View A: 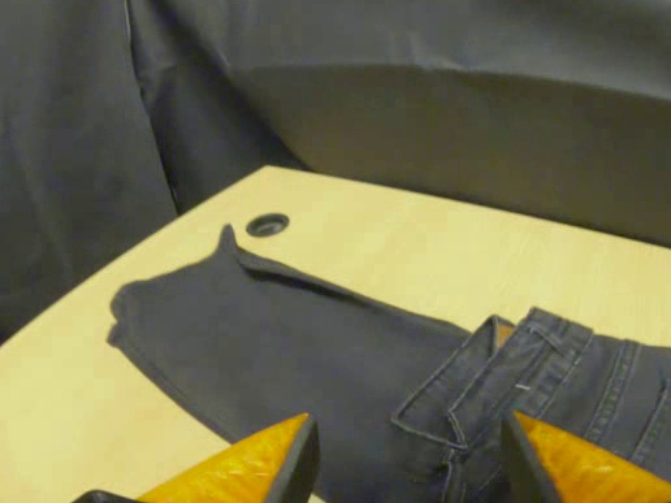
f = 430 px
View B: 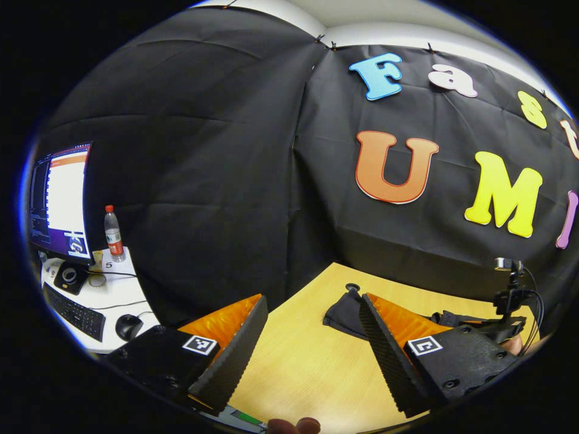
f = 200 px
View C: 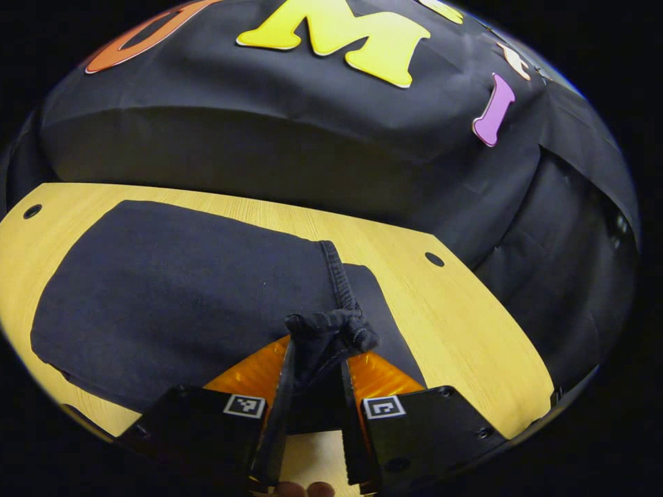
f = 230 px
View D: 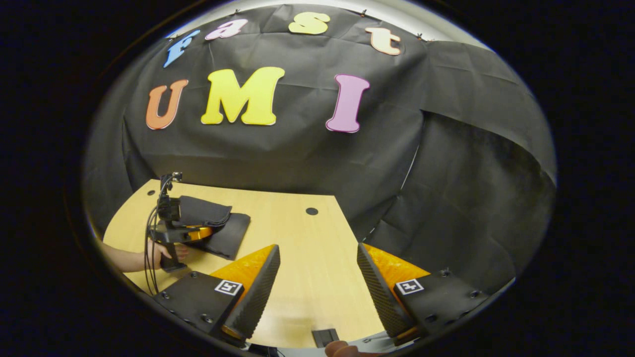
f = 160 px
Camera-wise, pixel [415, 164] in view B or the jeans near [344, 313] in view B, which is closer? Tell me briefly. The jeans near [344, 313] in view B, I think.
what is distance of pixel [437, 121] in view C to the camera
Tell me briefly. Maybe 36.3 centimeters.
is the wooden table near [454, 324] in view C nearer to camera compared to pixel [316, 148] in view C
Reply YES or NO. YES
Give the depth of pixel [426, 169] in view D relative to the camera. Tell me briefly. 71.9 centimeters or so.
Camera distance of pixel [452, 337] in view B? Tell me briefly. Depth: 4.8 centimeters.
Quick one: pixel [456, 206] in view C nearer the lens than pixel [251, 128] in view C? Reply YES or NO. NO
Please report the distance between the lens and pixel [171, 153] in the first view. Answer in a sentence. Its depth is about 68.8 centimeters.
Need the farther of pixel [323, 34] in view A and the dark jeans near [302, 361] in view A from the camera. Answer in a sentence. Pixel [323, 34] in view A is farther.
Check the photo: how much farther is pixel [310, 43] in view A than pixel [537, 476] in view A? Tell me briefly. By about 36.3 centimeters.
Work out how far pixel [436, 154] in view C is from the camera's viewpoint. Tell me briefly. About 42.8 centimeters from the camera.
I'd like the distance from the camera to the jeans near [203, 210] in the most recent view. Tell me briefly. Somewhere near 49.4 centimeters.
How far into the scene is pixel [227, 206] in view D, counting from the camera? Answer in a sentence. The depth is 60.1 centimeters.
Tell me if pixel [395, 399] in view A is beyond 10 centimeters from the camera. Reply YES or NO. YES
